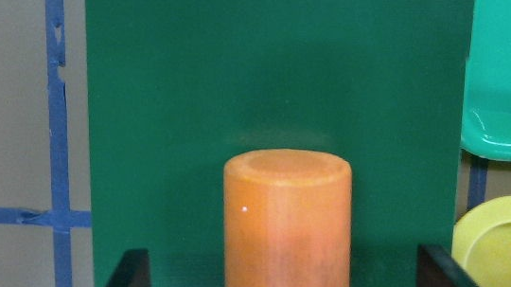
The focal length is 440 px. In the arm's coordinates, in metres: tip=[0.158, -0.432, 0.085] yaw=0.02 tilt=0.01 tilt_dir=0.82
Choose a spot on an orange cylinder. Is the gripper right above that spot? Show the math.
Orange cylinder: at (289, 231)
Spot straight below the gripper: (281, 260)
Gap right in the picture ≈ 0.001 m
Gap up in the picture ≈ 0.018 m
Picture right, in the arm's axes = (cos(yaw), sin(yaw)) = (cos(0.02), sin(0.02)) = (1.000, 0.020)
Picture up, in the arm's axes = (-sin(yaw), cos(yaw)) = (-0.020, 1.000)
Move = gap right * picture right + gap up * picture up = 0.001 * (1.000, 0.020) + 0.018 * (-0.020, 1.000) = (0.001, 0.018) m
Target = tip + move = (0.158, -0.432) + (0.001, 0.018) = (0.159, -0.414) m
Length of the move = sqrt(0.001^2 + 0.018^2) = 0.018 m
Lined up (within 0.02 m)? 0.018 < 0.02, so yes
